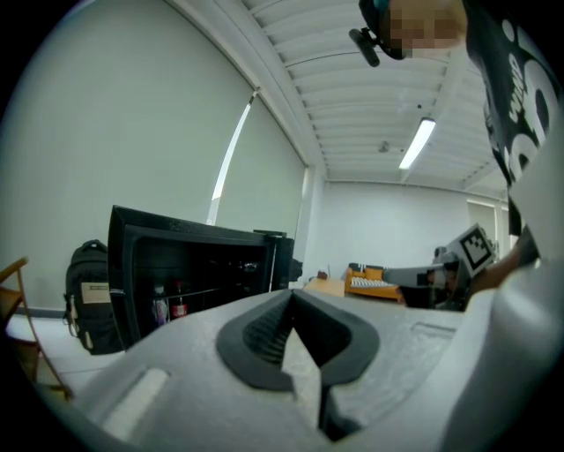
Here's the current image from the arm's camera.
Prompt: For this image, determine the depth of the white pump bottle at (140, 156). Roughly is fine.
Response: This image doesn't seem to have a white pump bottle in it.

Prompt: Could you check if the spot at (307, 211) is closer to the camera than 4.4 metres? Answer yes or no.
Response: Yes

